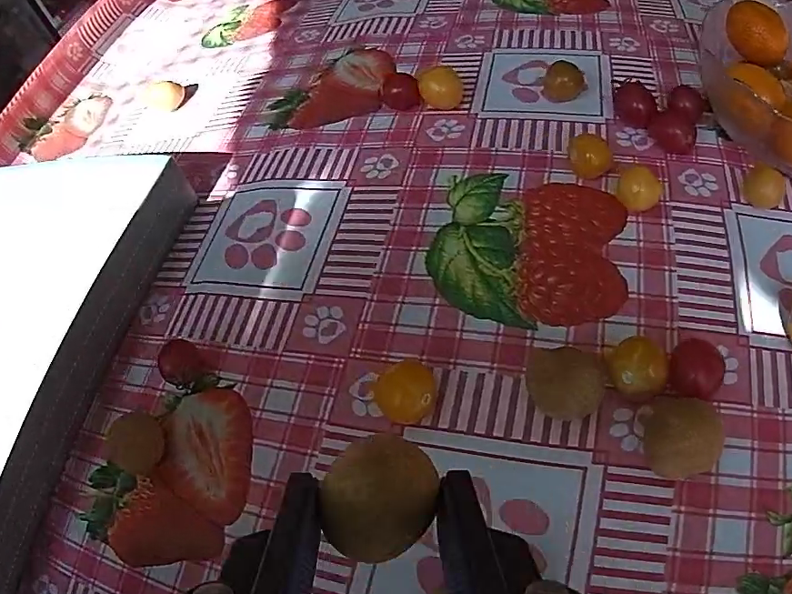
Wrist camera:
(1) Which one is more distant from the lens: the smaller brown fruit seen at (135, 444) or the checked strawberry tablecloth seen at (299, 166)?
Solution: the checked strawberry tablecloth
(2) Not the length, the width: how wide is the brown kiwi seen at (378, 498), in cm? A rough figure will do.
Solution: ~3 cm
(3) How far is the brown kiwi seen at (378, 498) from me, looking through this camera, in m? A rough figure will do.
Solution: ~0.11 m
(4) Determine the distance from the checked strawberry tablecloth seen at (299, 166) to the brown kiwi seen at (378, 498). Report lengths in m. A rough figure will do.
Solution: ~0.22 m
